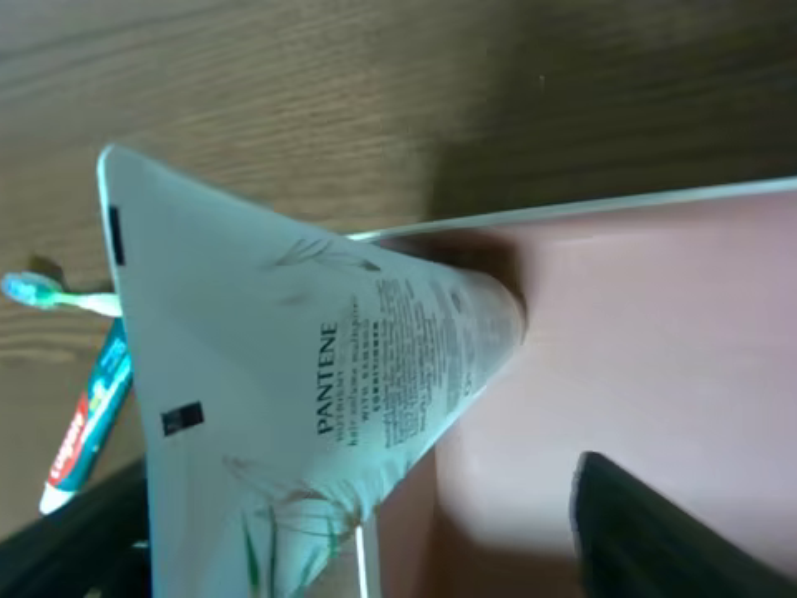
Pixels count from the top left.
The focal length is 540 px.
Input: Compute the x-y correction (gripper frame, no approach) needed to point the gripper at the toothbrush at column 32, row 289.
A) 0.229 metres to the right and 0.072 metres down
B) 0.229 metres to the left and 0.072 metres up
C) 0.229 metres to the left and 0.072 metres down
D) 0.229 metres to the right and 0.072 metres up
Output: C) 0.229 metres to the left and 0.072 metres down
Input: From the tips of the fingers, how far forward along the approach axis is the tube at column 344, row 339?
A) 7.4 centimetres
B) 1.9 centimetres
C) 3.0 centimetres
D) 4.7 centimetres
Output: B) 1.9 centimetres
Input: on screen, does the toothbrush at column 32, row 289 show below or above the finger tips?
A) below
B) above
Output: B) above
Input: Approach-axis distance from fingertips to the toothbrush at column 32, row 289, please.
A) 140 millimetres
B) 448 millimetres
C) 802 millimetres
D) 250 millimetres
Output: D) 250 millimetres
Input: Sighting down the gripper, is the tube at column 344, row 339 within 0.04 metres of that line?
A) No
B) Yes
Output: B) Yes
